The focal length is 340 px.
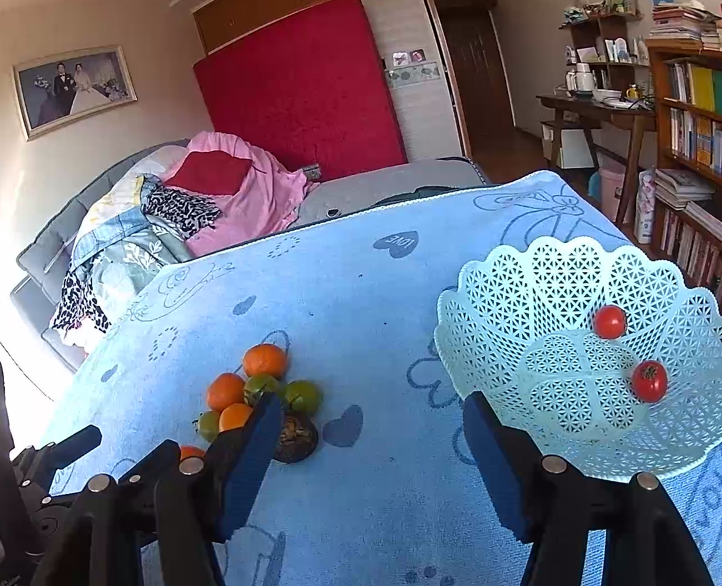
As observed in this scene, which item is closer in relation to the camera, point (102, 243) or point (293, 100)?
point (102, 243)

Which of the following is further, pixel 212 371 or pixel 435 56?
pixel 435 56

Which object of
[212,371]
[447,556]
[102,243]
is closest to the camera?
[447,556]

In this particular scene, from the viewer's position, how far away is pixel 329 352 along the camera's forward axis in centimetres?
31.2

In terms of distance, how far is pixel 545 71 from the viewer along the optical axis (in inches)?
107.11

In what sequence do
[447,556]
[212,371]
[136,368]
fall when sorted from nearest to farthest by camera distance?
[447,556] → [212,371] → [136,368]

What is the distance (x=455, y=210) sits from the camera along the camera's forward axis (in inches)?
19.16

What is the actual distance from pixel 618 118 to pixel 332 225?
5.044ft

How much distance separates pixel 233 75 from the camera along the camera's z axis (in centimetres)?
274.4

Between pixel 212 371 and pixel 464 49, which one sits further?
pixel 464 49

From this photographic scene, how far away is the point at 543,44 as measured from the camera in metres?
2.495

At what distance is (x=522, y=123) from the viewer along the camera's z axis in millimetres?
4172

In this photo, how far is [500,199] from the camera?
48.5cm

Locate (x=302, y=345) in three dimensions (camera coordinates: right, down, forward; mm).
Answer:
(-58, 52, 334)

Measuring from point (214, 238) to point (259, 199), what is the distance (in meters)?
0.538

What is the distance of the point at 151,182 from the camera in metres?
1.467

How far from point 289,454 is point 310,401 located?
0.158 feet

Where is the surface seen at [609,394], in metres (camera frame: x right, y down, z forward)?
(0.166, 0.066, 0.177)

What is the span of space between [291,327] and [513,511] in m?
0.319

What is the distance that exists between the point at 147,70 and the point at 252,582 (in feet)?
11.168

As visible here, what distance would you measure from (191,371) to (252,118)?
10.800ft

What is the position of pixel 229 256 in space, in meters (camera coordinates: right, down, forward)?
(-0.246, -0.070, 0.604)

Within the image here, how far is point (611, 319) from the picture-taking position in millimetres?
208
